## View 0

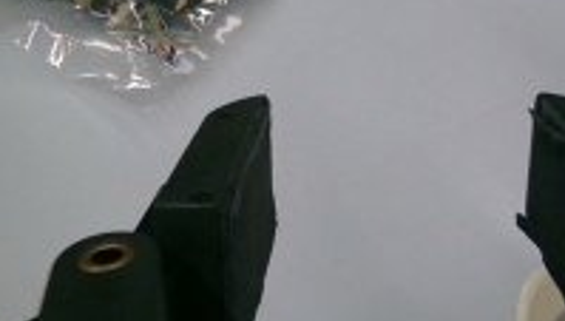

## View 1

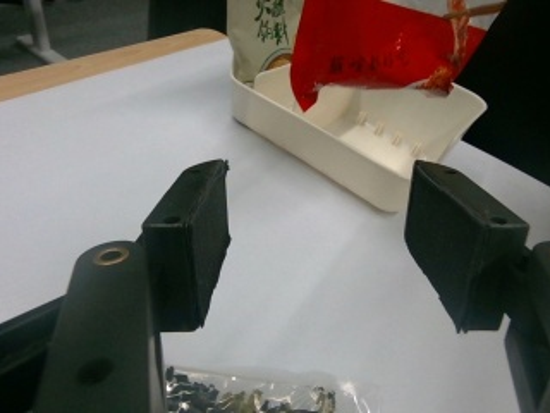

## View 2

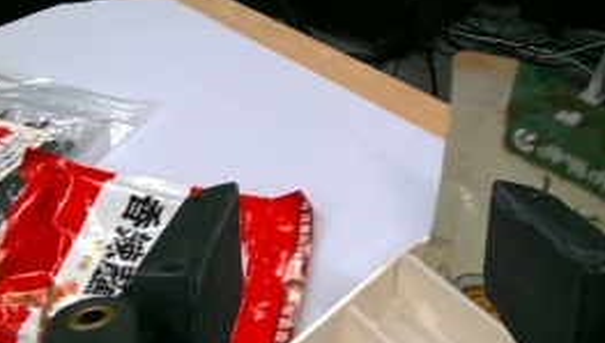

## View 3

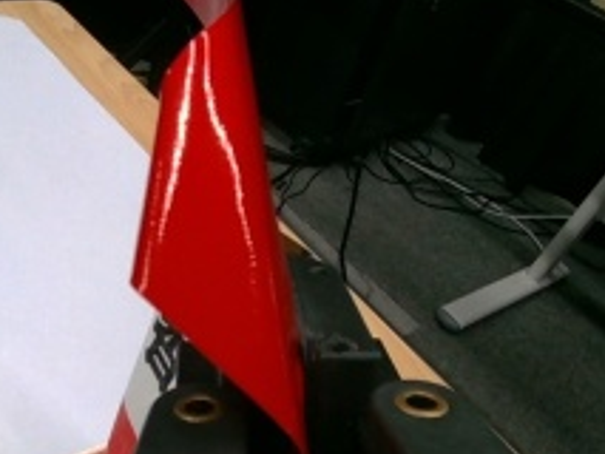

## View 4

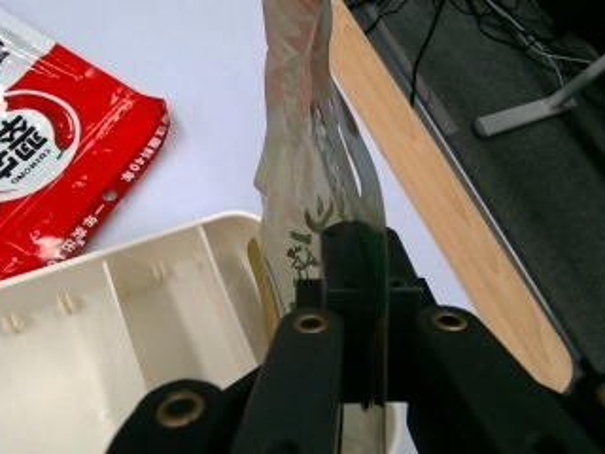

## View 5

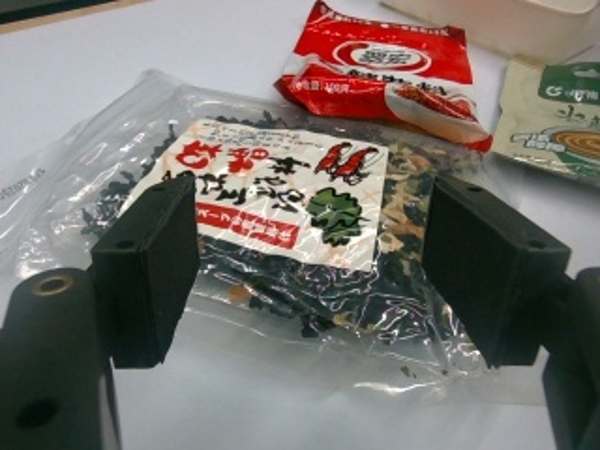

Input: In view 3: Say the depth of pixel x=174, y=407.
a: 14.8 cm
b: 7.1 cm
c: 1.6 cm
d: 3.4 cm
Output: b
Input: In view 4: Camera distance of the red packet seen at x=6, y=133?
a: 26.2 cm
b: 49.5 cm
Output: a
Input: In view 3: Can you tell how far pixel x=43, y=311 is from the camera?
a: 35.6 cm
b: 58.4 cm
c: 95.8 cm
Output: a
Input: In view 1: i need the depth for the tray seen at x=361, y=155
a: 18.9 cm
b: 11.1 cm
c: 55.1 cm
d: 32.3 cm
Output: d
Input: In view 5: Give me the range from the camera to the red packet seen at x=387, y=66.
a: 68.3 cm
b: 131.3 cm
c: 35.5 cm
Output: c
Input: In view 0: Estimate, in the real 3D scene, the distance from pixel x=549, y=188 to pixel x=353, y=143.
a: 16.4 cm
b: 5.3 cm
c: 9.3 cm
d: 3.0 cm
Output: a
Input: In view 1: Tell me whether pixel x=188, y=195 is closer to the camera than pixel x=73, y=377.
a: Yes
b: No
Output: b
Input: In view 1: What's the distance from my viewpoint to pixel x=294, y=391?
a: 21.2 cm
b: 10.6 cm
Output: a
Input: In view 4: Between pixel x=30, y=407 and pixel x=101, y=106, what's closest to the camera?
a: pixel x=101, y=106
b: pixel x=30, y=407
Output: b
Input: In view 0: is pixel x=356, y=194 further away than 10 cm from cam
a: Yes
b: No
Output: a
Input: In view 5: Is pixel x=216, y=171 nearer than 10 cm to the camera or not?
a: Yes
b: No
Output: b
